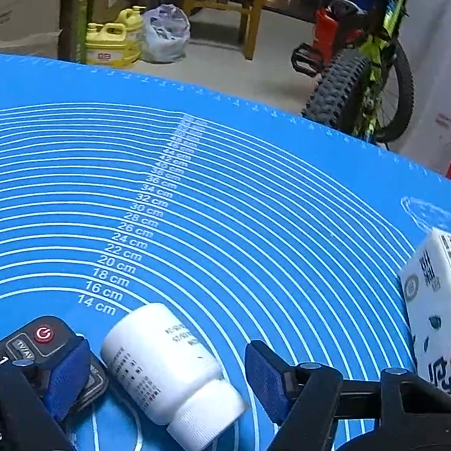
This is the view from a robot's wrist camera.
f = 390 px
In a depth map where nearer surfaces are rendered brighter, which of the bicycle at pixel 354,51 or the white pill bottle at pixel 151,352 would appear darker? the bicycle
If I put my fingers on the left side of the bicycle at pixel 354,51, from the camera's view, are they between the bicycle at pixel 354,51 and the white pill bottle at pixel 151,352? yes
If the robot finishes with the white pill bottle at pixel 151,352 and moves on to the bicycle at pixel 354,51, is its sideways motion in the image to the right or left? right
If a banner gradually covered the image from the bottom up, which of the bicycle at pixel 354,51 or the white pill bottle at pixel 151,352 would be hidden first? the white pill bottle
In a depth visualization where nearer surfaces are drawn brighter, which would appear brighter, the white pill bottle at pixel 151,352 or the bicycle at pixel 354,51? the white pill bottle
